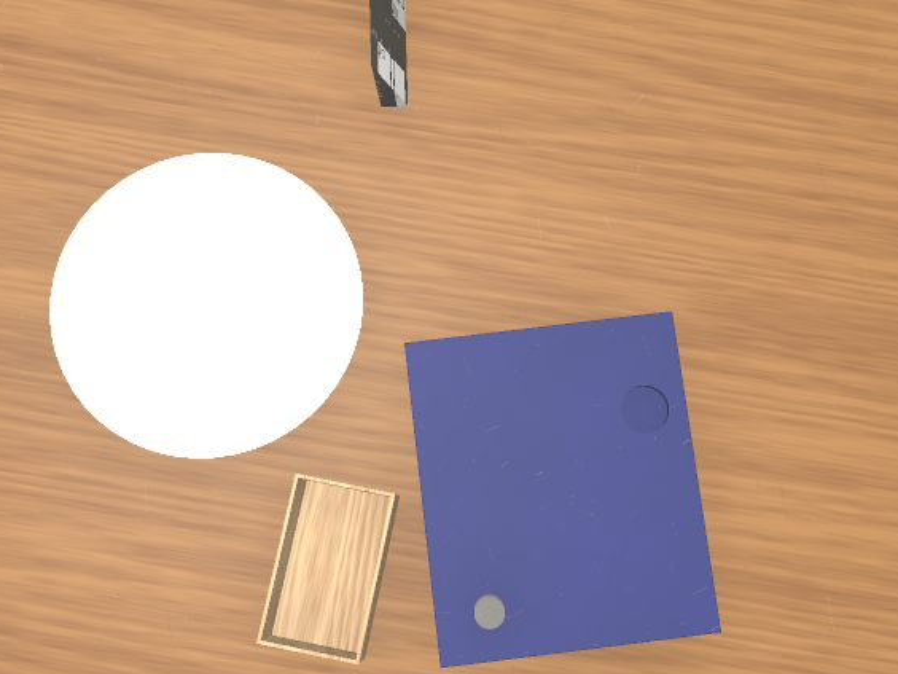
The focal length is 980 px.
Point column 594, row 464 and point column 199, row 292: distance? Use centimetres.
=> 22.2 centimeters
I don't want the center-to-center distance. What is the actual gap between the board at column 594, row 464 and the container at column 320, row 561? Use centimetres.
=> 1.2 centimeters
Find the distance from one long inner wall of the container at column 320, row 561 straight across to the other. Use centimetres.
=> 4.6 centimeters
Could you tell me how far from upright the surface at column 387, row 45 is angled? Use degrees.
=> 17°
